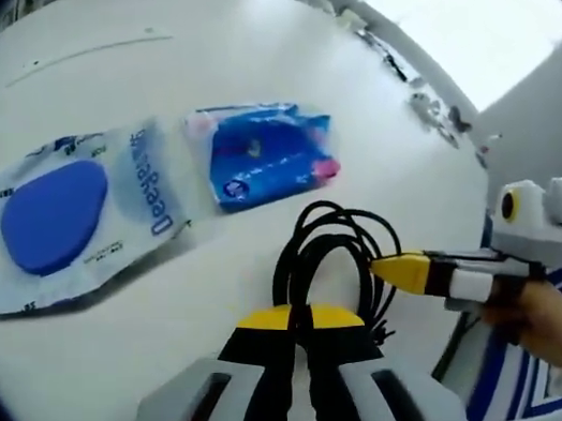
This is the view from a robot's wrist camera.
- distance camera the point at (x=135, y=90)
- 6.9 in
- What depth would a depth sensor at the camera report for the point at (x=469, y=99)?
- 52.2 in
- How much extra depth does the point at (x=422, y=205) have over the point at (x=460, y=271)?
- 7.7 in
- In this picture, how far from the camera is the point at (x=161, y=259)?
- 5.3 in
